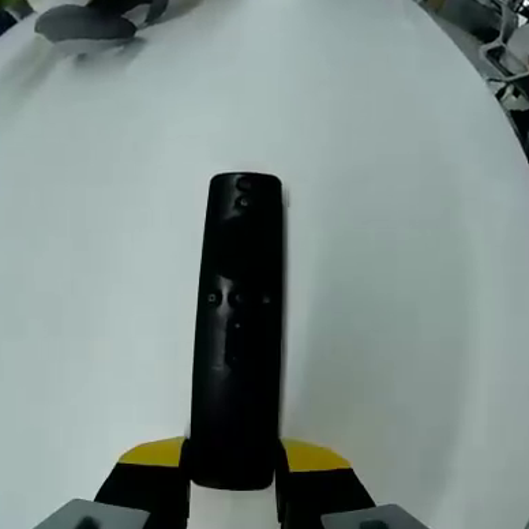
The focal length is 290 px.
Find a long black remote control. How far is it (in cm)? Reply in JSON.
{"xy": [232, 446], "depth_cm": 10.1}
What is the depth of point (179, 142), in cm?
15.9
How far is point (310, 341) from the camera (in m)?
0.13
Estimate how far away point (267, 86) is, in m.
0.17
